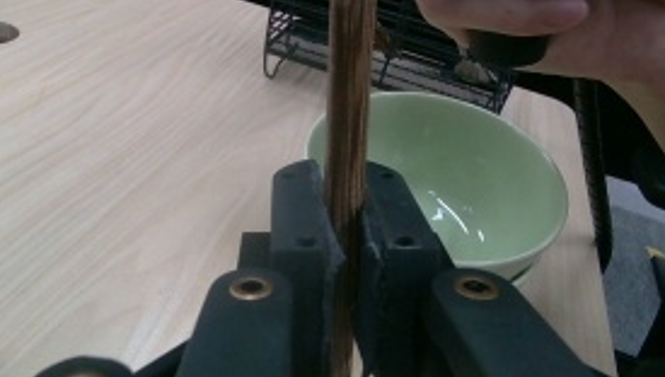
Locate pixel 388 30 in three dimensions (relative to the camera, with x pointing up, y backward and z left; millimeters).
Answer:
(141, -469, -49)

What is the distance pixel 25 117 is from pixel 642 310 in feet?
4.813

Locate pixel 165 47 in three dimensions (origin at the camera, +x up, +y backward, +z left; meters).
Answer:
(0.133, -0.475, 0.156)

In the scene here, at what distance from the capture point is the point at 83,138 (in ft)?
1.125

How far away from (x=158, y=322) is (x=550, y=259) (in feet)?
0.833

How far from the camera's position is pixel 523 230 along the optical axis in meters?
0.267

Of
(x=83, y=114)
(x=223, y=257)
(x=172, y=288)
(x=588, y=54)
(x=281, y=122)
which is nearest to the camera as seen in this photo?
(x=588, y=54)

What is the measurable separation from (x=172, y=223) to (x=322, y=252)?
24.3cm

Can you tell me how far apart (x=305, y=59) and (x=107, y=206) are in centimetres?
22.9

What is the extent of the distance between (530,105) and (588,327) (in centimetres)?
29.3

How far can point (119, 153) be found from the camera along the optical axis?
1.116 feet

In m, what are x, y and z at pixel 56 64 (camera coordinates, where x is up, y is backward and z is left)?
(0.103, -0.410, 0.228)

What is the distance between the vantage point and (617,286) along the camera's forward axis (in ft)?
4.702

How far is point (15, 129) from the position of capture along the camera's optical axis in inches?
13.13

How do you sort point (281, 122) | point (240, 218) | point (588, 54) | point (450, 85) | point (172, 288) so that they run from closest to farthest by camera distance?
point (588, 54) < point (172, 288) < point (240, 218) < point (281, 122) < point (450, 85)

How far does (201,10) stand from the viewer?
0.562m

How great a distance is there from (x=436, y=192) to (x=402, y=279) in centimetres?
23.3

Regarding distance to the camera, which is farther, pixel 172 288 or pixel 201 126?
pixel 201 126

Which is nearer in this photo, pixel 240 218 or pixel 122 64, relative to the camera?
pixel 240 218

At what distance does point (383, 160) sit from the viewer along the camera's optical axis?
0.994 feet

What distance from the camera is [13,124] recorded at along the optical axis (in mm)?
338

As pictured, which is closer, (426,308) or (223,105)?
(426,308)

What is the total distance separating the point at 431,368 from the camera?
7.7cm
